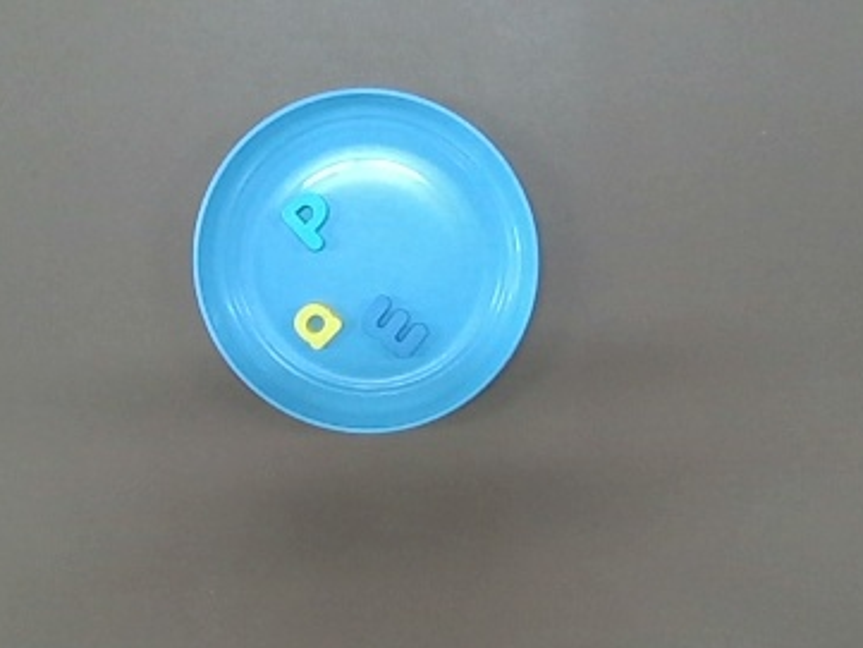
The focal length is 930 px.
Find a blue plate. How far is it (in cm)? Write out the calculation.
Location: (364, 252)
Endpoints: (194, 260), (536, 260)
Span in pixels = 536 − 194 = 342 px
Actual span ≈ 19.6 cm
Depth = focal length × actual span ÷ span in pixels = 930 × 19.6 ÷ 342 = 53.3 cm
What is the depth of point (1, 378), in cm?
57.1
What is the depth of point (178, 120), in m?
0.539
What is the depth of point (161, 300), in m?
0.560
